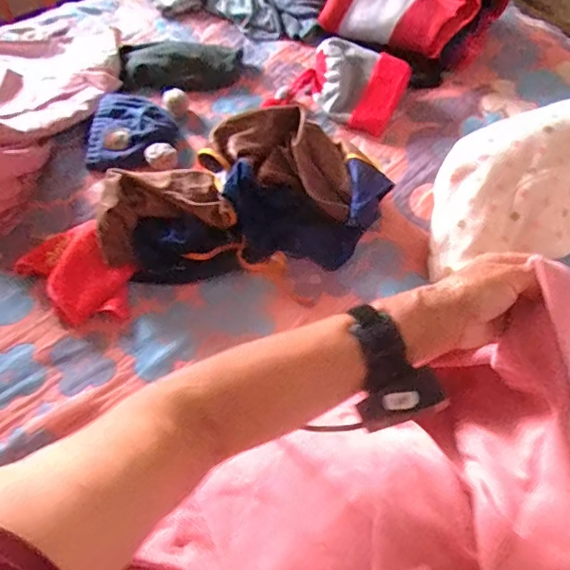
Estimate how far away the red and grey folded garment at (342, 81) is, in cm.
84.7
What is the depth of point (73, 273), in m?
0.648
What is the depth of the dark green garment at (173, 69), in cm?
91.7
